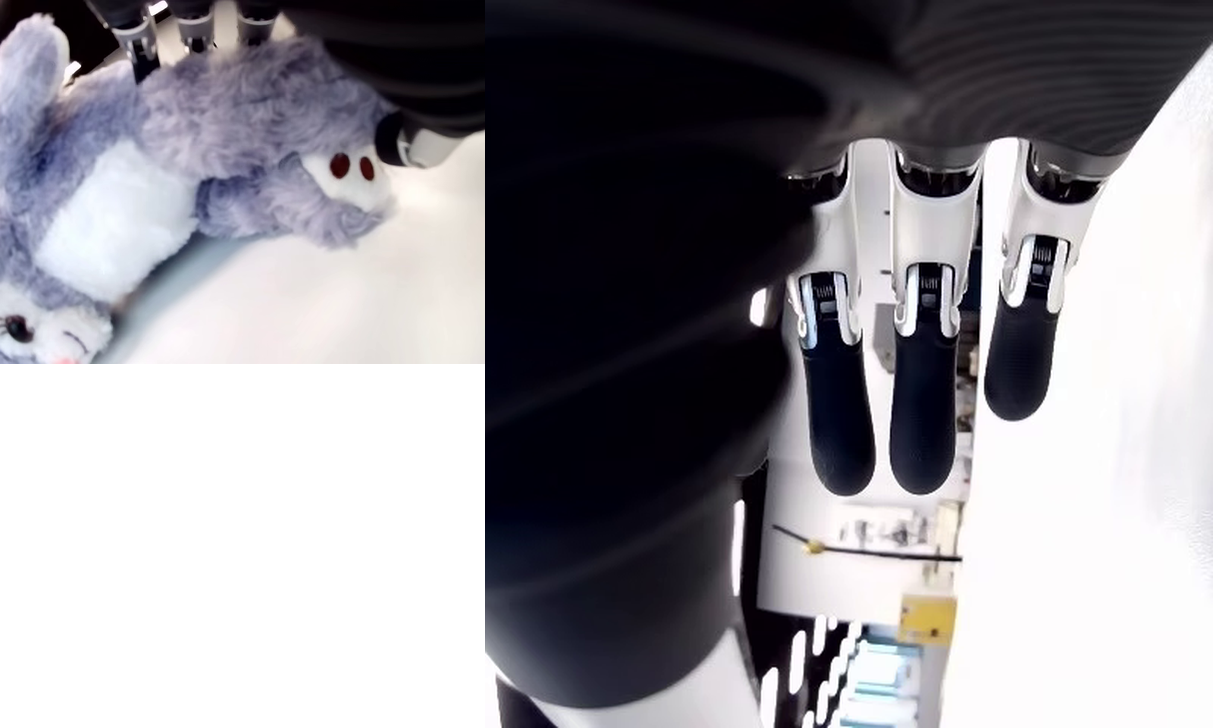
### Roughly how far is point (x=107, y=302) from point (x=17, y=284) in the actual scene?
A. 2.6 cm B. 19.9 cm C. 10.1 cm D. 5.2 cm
D

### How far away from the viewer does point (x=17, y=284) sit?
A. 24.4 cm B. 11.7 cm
B

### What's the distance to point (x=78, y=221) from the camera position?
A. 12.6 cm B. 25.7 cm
A

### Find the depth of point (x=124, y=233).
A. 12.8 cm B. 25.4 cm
A

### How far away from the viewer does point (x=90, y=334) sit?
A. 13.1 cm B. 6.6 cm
A

